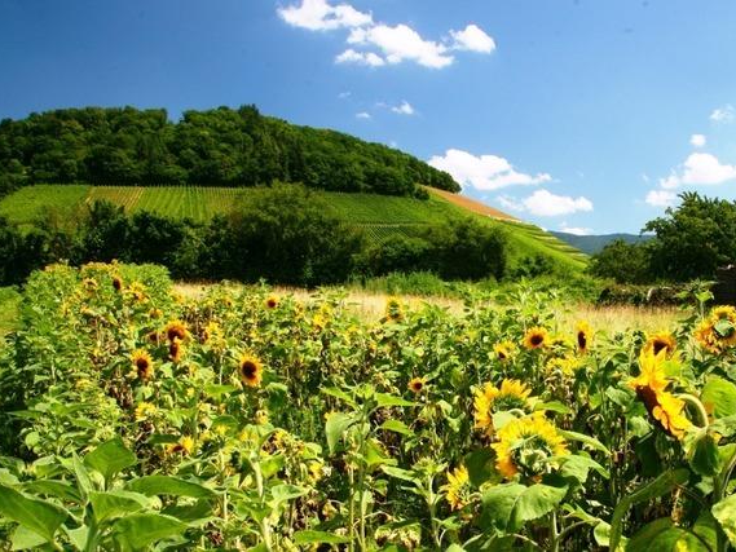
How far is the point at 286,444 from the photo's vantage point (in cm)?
276

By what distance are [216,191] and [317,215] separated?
85.8ft

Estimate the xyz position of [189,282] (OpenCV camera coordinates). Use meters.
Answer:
(-10.25, 0.37, 37.44)

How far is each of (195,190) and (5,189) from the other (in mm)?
17224

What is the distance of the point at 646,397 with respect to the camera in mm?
1197

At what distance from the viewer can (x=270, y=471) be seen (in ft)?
6.32

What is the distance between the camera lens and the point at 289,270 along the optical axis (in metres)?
43.0

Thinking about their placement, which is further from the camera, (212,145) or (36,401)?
(212,145)

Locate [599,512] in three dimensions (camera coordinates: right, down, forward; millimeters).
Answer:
(967, 988, 2728)

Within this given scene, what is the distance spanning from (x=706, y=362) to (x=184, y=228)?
40481mm

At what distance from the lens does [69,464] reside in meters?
1.40

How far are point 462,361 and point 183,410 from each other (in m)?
2.19

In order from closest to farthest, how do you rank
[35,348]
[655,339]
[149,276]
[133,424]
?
[655,339] → [133,424] → [35,348] → [149,276]

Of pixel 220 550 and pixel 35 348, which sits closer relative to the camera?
pixel 220 550

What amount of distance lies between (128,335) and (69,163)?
218 feet

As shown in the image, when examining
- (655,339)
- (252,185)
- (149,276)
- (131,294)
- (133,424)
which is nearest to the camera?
(655,339)

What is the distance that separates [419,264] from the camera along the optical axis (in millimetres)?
43917

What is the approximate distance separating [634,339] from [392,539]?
5.88ft

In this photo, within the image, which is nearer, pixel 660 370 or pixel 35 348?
pixel 660 370

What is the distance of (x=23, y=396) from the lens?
5.66m

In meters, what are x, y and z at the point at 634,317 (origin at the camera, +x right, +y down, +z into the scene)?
(4.50, 0.70, 11.04)

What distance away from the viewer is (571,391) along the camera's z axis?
3.80 metres

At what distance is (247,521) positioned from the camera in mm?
2169
